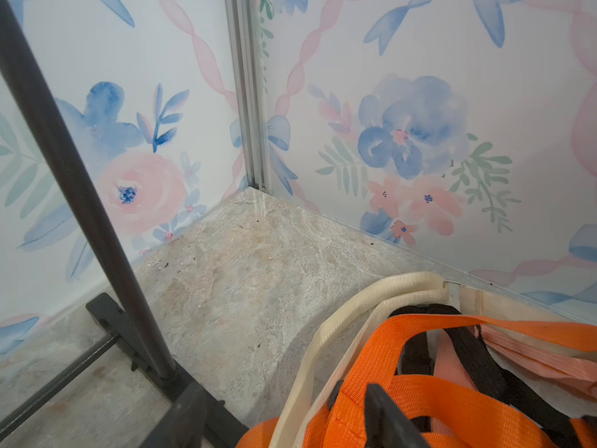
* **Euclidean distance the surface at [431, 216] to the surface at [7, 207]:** 54.6cm
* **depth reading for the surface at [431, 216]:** 45.5cm
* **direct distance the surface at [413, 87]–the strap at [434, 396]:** 33.6cm
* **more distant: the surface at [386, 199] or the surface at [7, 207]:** the surface at [386, 199]
